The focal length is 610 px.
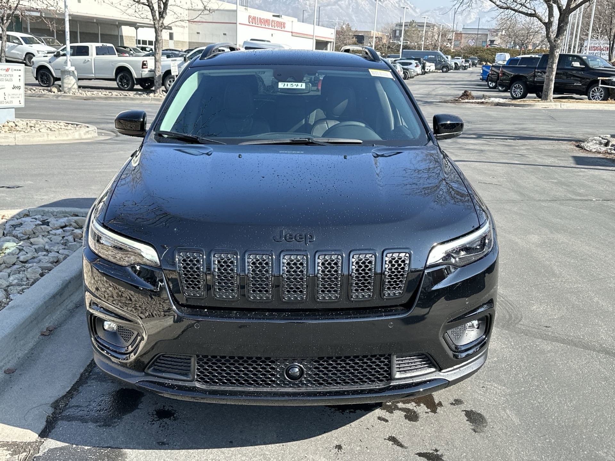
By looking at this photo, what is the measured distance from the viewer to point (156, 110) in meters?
18.9

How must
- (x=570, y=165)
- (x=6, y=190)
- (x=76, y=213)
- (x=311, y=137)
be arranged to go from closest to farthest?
(x=311, y=137) → (x=76, y=213) → (x=6, y=190) → (x=570, y=165)

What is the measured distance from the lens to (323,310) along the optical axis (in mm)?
2635

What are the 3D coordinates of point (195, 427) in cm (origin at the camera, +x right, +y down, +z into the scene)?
(-55, 97, 302)

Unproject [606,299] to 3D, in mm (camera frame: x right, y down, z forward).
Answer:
(2340, 543, 4785)

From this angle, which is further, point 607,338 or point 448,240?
point 607,338

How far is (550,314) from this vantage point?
14.7ft

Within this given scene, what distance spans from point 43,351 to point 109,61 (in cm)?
2335

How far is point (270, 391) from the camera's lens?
8.72 feet

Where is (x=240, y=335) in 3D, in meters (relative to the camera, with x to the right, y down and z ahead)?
(-0.28, 0.44, 2.58)

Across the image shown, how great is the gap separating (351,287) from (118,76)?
24.4 metres

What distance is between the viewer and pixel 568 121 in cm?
1950

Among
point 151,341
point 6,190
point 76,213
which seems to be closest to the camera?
point 151,341

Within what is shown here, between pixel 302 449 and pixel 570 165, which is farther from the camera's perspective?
pixel 570 165

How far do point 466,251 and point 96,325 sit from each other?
177 centimetres

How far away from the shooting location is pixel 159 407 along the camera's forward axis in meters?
3.19

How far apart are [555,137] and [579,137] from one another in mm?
725

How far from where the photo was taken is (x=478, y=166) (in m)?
10.6

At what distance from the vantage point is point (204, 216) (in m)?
2.75

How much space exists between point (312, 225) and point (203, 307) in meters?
0.59

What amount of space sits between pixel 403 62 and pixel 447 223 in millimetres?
53374

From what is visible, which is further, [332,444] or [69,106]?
[69,106]

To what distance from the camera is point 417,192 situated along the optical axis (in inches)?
121
